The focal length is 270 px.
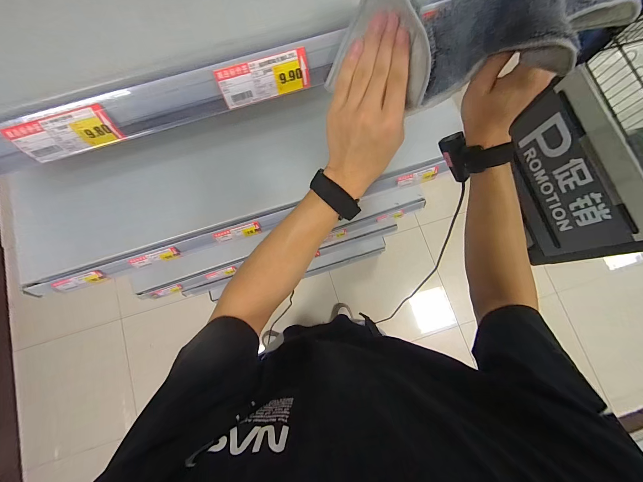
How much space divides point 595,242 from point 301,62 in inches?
60.24

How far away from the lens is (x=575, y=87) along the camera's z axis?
109.8 cm

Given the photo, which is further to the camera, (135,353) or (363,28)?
(135,353)

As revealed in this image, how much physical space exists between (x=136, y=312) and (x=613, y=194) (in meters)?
2.427

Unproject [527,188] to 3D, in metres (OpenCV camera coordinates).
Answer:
(1.102, -0.279, 1.470)

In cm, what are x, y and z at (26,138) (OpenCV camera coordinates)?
(-27.8, -9.7, 25.8)

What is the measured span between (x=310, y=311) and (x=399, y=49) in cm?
146.0

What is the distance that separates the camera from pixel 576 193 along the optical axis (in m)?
1.213

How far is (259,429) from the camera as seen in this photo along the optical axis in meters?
0.235

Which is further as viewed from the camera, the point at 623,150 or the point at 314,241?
the point at 623,150

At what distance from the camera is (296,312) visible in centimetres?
157.4

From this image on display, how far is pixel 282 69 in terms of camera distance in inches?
10.71

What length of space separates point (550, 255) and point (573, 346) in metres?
0.539

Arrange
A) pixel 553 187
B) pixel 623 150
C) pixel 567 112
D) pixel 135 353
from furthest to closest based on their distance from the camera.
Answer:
pixel 135 353 → pixel 553 187 → pixel 567 112 → pixel 623 150

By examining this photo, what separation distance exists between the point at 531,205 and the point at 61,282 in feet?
6.231

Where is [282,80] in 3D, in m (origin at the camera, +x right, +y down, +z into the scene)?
(-0.040, -0.164, 0.280)

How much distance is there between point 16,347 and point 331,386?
88.89 inches

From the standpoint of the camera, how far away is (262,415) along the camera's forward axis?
256 mm

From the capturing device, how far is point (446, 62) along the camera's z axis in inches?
11.41

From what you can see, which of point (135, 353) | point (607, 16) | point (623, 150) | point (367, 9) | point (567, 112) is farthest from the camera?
point (135, 353)

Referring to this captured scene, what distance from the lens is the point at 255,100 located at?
0.952 feet

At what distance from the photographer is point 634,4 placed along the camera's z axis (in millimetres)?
272
